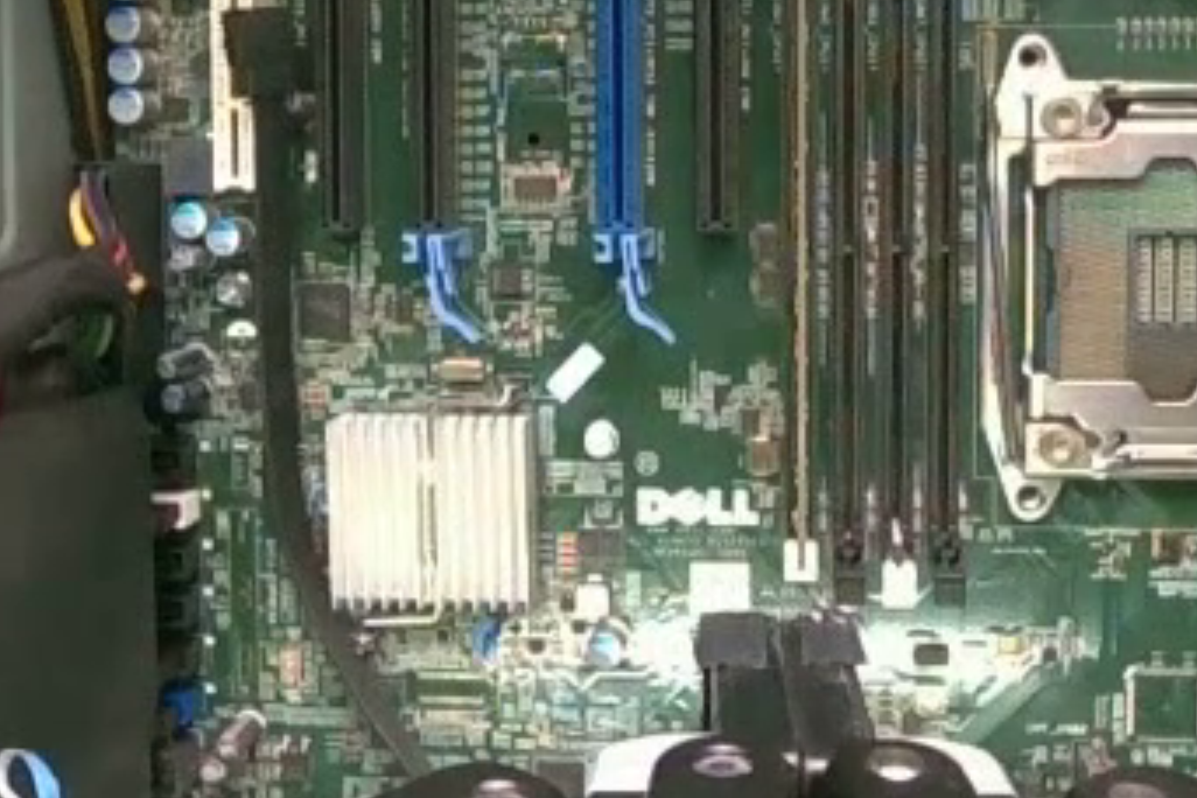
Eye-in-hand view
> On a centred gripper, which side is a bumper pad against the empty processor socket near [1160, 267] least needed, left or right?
Left.
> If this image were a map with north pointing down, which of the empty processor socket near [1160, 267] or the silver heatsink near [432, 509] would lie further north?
The silver heatsink.
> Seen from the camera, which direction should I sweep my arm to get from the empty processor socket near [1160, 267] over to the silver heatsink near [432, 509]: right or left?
Left.
